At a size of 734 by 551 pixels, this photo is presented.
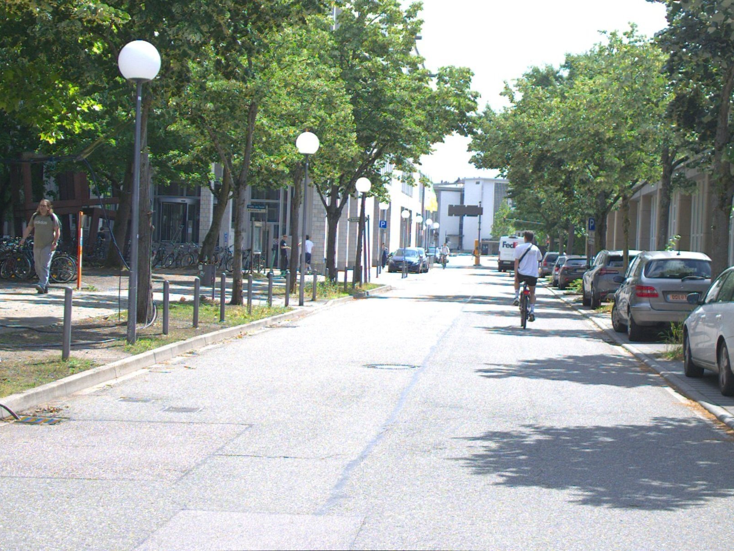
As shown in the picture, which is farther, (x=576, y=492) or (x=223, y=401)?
(x=223, y=401)

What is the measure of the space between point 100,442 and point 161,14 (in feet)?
34.5

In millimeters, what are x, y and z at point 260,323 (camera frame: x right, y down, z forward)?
(-1902, 841, 28072)

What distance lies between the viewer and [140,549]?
26.4 feet

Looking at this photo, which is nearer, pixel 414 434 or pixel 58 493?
pixel 58 493

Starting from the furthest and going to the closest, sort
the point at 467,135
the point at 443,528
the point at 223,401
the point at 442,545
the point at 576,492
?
the point at 467,135 > the point at 223,401 > the point at 576,492 > the point at 443,528 > the point at 442,545

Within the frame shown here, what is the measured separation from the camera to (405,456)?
12.1 meters

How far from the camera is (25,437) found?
12.7 metres

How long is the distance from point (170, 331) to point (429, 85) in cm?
2910

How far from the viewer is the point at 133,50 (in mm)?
24186

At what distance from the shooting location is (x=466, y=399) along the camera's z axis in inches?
657

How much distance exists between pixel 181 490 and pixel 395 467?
196cm

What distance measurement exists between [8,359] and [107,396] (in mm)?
2042

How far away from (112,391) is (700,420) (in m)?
5.98

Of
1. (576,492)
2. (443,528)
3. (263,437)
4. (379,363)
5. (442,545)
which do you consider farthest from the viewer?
(379,363)

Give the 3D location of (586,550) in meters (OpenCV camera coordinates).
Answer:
(1.19, 1.47, 8.50)

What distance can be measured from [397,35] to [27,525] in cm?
4234

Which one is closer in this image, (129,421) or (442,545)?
(442,545)

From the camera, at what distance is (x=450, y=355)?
2315 centimetres

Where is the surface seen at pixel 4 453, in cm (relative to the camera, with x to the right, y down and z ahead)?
(-268, 131, 1160)

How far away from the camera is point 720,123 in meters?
23.8

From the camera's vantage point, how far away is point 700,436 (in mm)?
13977

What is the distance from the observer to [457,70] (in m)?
51.0
